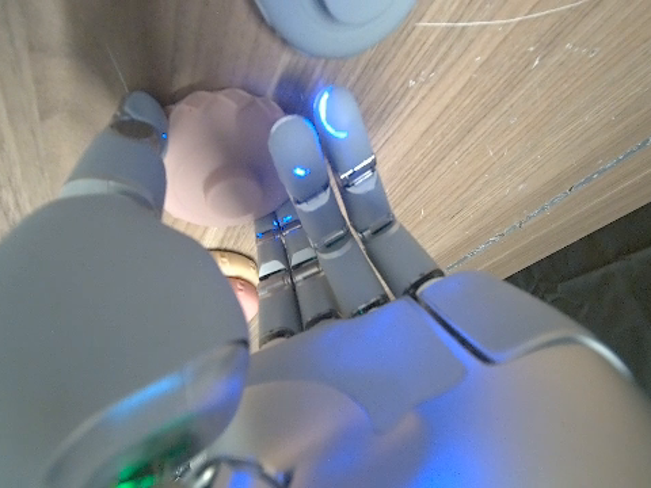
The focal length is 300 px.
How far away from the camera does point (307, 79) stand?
0.132 m

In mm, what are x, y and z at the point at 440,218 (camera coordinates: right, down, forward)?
(108, -22, 292)

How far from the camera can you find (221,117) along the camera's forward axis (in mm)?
119

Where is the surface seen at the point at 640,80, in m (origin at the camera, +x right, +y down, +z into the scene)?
(0.206, -0.098, 0.210)

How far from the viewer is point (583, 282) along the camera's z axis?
1.727ft

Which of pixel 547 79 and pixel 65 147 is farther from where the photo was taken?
pixel 547 79

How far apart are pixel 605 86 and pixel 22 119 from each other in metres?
0.309

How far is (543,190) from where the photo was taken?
12.18 inches

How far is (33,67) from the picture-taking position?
98 mm

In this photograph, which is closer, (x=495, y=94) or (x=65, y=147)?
(x=65, y=147)

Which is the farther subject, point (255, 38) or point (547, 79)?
point (547, 79)

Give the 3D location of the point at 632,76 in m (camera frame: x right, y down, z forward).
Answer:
(0.194, -0.098, 0.203)

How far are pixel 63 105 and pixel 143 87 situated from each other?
29 millimetres

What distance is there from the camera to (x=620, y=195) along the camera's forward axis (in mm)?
399

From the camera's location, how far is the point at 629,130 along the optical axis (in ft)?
0.864

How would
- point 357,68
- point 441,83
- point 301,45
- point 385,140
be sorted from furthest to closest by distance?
point 385,140
point 441,83
point 357,68
point 301,45

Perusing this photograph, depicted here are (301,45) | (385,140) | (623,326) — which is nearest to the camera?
(301,45)

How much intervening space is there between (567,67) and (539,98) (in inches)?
0.73

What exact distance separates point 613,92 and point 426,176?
0.421ft

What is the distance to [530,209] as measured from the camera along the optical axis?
0.344 meters

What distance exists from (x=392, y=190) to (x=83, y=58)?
7.15 inches

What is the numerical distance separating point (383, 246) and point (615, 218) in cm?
57.5

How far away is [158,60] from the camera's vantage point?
108 mm
